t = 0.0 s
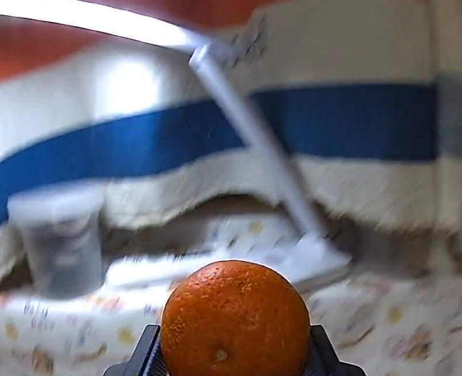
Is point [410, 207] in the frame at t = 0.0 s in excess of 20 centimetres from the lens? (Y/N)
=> Y
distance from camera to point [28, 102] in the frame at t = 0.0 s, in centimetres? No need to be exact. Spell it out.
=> thirty-four centimetres
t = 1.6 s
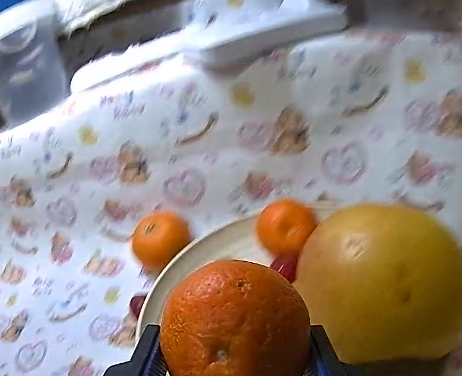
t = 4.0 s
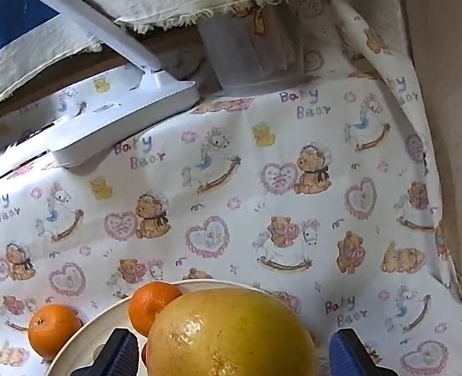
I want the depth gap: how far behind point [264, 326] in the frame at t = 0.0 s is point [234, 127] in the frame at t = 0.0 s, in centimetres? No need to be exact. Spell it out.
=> twenty-nine centimetres
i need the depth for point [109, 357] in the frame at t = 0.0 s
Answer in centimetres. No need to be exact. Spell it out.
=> thirty centimetres
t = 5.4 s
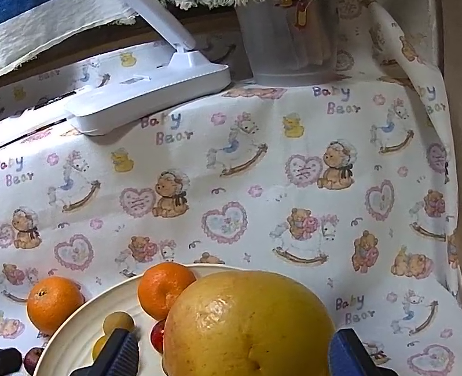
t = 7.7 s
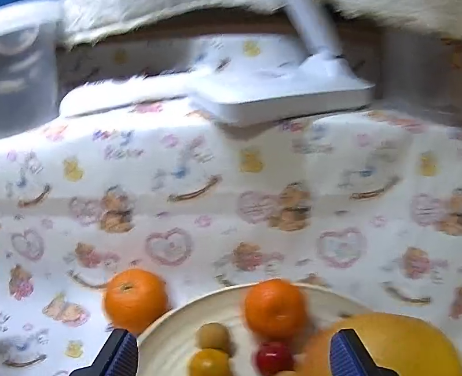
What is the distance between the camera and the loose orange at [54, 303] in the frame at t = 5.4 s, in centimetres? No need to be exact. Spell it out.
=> twenty-five centimetres
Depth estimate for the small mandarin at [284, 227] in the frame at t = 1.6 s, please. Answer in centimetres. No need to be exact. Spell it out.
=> twenty-four centimetres
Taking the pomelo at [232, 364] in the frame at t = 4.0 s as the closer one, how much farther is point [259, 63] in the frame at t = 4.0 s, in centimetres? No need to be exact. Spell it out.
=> thirteen centimetres
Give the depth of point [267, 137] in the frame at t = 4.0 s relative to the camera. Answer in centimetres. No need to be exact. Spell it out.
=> twenty-seven centimetres
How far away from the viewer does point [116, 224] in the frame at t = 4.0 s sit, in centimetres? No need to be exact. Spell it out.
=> twenty-eight centimetres
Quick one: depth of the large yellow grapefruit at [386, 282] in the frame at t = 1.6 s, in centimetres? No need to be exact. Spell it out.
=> thirteen centimetres
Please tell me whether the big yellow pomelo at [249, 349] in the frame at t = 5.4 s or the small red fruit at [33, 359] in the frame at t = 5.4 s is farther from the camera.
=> the small red fruit
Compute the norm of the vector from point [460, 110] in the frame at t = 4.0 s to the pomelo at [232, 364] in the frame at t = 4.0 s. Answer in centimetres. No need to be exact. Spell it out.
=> twenty-two centimetres
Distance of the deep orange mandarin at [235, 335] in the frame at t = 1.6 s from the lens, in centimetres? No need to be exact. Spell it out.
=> nine centimetres
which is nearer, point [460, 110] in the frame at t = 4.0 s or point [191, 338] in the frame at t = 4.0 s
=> point [191, 338] in the frame at t = 4.0 s
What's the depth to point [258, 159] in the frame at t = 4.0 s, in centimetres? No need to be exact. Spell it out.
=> twenty-seven centimetres
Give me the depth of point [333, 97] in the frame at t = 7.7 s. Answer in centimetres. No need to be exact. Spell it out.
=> twenty-four centimetres
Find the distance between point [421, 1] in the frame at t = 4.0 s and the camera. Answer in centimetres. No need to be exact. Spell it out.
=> twenty-one centimetres
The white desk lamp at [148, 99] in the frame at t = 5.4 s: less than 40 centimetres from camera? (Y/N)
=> Y
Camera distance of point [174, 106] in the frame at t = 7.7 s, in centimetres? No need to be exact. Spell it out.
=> twenty-seven centimetres
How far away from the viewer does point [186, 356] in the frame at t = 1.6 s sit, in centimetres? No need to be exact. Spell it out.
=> nine centimetres
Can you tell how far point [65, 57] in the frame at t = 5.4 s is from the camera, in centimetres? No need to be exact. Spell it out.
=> thirty-three centimetres
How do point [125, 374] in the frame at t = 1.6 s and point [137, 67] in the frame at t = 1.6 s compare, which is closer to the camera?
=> point [125, 374] in the frame at t = 1.6 s
